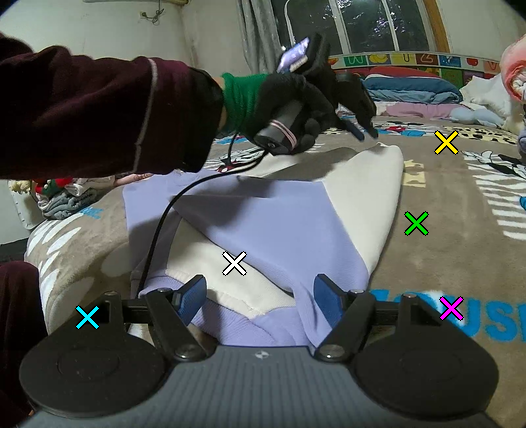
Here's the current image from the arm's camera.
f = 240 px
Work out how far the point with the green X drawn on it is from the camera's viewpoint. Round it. 18 centimetres
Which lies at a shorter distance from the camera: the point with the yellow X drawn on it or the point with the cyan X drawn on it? The point with the cyan X drawn on it
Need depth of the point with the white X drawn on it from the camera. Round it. 18 centimetres
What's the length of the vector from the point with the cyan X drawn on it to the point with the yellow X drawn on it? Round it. 62 centimetres
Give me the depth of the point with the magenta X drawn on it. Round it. 10 centimetres
